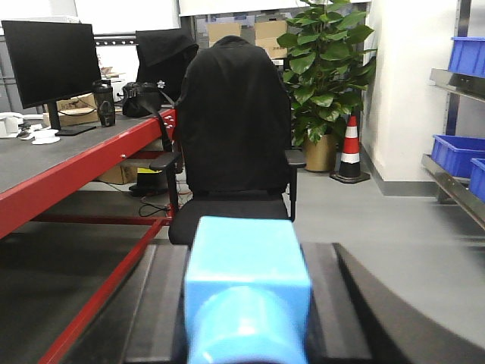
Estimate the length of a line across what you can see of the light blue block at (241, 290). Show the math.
Physical span ≈ 2.8 cm
Edge pixels: (184, 290), (311, 290)
Span in the image = 311 − 184 = 127 px
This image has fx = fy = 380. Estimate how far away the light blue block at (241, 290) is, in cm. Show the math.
Depth = focal length × physical span ÷ span in the image = 380 × 2.8 ÷ 127 = 8.4 cm
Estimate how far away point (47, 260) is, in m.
2.046
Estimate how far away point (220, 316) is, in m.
0.077
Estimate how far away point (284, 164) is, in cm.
170.8
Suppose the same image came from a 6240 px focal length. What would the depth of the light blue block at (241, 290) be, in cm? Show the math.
Depth = focal length × physical span ÷ span in the image = 6240 × 2.8 ÷ 127 = 137.6 cm
